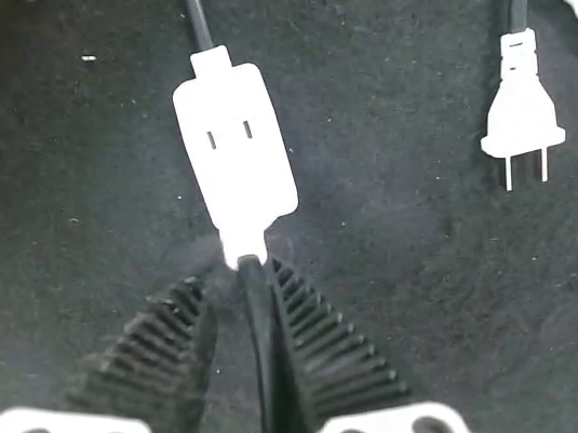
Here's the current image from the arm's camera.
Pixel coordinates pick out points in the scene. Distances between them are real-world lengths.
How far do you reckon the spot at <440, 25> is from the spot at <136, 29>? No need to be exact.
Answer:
0.10 m
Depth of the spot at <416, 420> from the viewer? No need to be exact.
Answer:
0.08 m
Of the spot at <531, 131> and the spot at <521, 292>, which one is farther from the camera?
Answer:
the spot at <521, 292>
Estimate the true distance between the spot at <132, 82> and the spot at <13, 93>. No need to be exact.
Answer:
0.04 m
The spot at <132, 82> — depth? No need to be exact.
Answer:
0.16 m
